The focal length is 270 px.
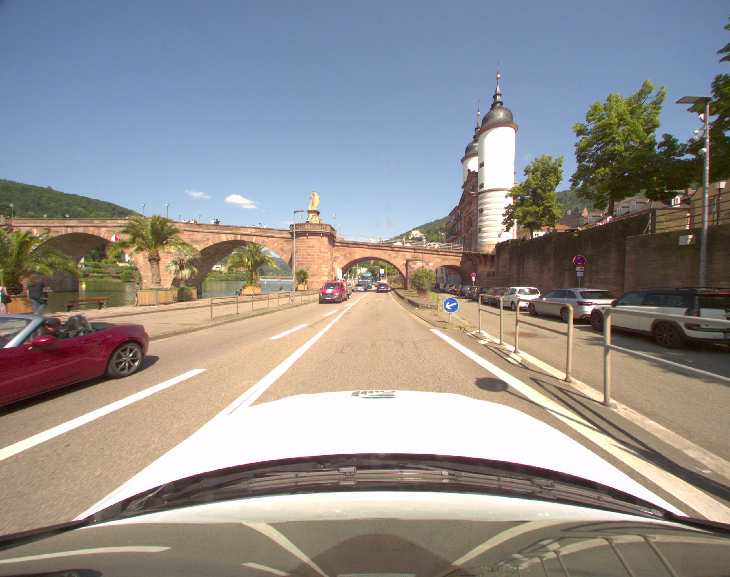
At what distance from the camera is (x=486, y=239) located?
3934 centimetres

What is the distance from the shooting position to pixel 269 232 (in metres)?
44.0

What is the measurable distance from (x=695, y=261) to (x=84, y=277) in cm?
2636

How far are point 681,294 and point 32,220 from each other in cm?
7639

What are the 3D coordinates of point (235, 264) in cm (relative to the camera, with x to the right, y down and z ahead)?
(-1309, -218, 2658)

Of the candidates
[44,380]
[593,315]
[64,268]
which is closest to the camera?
[44,380]

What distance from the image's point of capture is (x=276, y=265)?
2820 centimetres

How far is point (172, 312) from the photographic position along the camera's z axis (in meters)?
13.9

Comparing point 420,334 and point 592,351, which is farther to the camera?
point 420,334

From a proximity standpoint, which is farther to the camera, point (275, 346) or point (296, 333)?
point (296, 333)

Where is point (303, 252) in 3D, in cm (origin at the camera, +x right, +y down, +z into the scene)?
(-947, -487, 3858)

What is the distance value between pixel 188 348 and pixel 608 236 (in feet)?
59.6

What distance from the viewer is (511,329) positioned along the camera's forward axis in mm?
9595

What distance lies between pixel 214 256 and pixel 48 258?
3901cm

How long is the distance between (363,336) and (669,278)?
11233mm

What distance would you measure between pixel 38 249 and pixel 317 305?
1500cm

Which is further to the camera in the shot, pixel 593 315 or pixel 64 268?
pixel 64 268

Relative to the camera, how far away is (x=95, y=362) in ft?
14.1

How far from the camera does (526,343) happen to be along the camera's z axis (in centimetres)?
718

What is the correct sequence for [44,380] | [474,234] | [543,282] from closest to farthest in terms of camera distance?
[44,380], [543,282], [474,234]

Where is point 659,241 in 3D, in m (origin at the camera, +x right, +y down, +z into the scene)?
(10.89, -1.69, 10.29)

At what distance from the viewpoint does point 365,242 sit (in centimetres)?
4288

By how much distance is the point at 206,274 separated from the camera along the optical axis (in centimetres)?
5291
